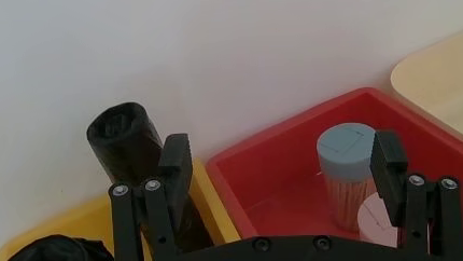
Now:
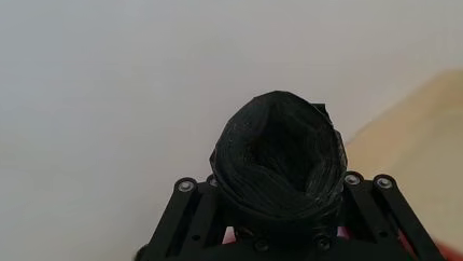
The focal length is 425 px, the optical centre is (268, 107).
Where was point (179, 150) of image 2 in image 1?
[184, 7]
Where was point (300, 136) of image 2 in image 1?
moved
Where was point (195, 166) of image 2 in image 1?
[208, 33]
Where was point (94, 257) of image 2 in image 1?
[83, 118]
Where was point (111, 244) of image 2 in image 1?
[103, 107]
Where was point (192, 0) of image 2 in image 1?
out of view
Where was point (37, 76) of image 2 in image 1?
out of view
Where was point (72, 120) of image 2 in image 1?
out of view
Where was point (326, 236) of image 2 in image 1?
on the gripper
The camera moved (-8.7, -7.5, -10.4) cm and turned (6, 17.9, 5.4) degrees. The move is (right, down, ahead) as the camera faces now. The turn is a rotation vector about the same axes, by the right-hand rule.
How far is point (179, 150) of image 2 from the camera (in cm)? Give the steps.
Match in image 1: (184, 7)
Lens distortion: small
Without the rotation = (184, 7) rotated by (-6, -17.9, -5.4) degrees = (27, 60)
Disparity in x = 27 − 179 = -152 px
Pixels from centre = 27 − 268 = -241 px
Depth = (focal length × move right − pixels from centre × move ahead) / disparity = (425 × (-8.7) − (-241) × (-10.4)) / (-152) = (-3697.5 − 2506.4) / (-152) = -6203.9 / (-152) = 40.8 cm
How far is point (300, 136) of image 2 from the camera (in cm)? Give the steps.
Match in image 1: it moved, so can't triangulate
Depth ≈ 15.1 cm
